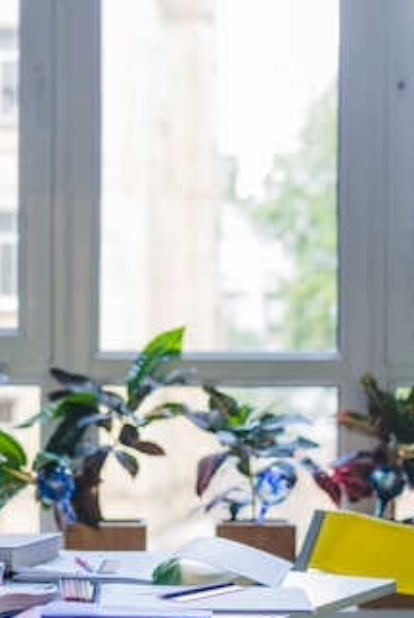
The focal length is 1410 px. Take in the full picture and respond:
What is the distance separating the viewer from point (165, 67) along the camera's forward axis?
152 inches

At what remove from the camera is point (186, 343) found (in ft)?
12.5

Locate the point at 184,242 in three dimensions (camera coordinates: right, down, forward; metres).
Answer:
(-0.06, -0.18, 3.82)

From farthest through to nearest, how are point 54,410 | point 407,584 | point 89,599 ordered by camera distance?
point 54,410, point 407,584, point 89,599

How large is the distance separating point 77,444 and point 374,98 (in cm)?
122

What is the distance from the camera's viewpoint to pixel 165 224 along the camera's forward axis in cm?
382

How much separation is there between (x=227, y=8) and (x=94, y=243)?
74 cm

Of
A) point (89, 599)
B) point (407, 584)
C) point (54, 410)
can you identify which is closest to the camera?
point (89, 599)

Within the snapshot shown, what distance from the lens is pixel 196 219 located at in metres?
3.83

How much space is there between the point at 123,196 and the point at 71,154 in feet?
0.58

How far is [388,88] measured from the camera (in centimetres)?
378

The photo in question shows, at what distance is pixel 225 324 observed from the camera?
3810mm

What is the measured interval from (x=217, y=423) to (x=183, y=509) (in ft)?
1.39

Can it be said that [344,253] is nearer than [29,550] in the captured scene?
No

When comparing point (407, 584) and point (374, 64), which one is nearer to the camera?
point (407, 584)

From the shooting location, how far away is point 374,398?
3.53 m

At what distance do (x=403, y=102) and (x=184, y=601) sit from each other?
6.64ft

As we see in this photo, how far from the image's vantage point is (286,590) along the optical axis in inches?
85.8

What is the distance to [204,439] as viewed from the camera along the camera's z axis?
12.5ft

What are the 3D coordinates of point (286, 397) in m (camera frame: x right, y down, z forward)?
(0.22, 0.24, 3.81)

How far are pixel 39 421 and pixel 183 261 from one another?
64 cm

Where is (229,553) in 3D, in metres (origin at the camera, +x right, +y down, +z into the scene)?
(0.04, 0.42, 2.39)

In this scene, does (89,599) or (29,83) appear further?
(29,83)
